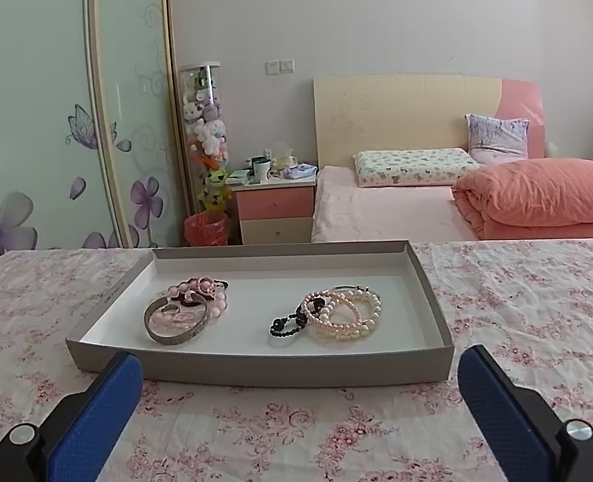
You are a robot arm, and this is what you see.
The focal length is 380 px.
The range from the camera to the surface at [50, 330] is 0.36 m.
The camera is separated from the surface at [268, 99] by 2.26 m.
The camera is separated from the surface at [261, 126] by 2.32 m.
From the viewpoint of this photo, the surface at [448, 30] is 1.97 m away.
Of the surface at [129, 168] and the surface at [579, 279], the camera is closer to the surface at [579, 279].
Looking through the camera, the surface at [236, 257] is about 0.47 m away.
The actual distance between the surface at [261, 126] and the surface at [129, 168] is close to 0.91 m.
